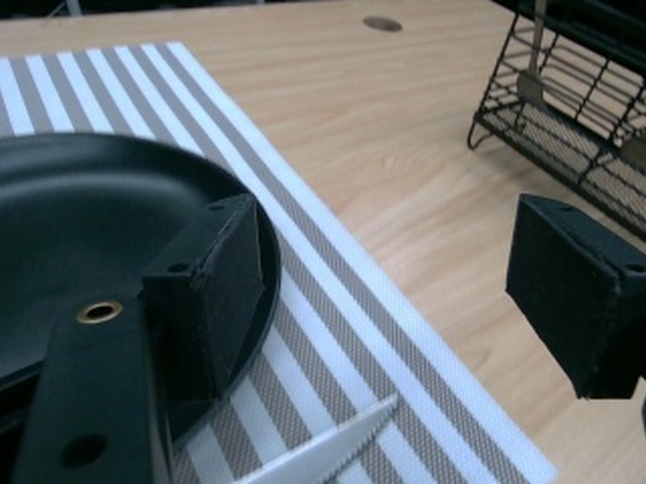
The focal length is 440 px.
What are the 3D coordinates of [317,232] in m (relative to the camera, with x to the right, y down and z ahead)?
(-0.002, -0.006, 0.271)

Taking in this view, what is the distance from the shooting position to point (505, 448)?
0.187m

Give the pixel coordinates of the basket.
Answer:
(640,132)

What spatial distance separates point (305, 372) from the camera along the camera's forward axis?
0.206 m

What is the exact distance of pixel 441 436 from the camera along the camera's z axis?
0.620 feet

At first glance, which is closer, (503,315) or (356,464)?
(356,464)

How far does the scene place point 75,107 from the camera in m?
0.338

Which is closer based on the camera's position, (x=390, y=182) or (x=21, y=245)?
(x=21, y=245)

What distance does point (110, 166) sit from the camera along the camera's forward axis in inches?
10.71

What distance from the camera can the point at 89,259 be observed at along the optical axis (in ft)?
0.784

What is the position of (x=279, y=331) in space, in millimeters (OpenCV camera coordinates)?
(-21, 44, 219)

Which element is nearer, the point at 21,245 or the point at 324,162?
the point at 21,245

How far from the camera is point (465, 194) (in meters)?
0.313

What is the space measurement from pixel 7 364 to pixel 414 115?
1.086 feet

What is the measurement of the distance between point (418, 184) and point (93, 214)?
0.684 ft

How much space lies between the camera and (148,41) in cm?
43.0

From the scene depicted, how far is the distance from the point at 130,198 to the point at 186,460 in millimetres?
155

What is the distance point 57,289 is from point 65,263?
0.054 feet
